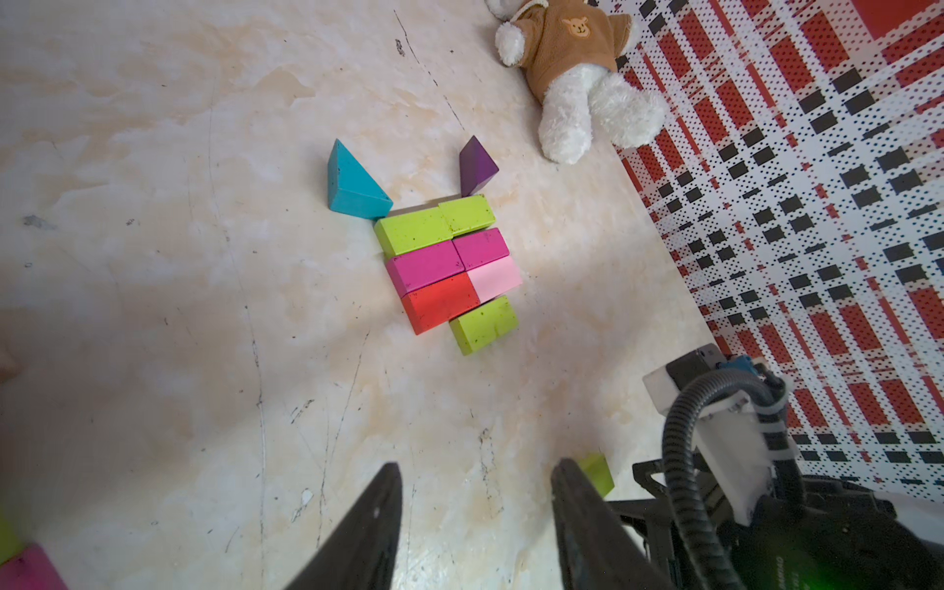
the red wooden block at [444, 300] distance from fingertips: 17.9 centimeters.
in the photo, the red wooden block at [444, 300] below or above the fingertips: Above.
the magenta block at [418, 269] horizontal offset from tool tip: 4.7 centimeters left.
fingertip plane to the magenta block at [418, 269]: 17.9 centimeters.
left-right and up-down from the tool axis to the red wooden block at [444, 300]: 2.7 centimeters left; 3.8 centimeters down.
